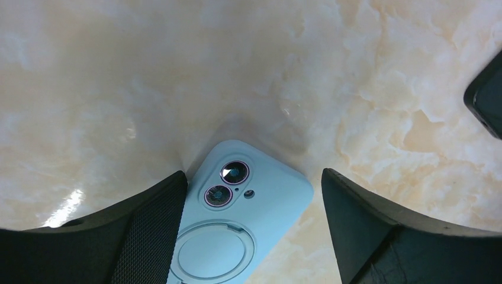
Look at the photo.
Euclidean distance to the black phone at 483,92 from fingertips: 16.3 cm.
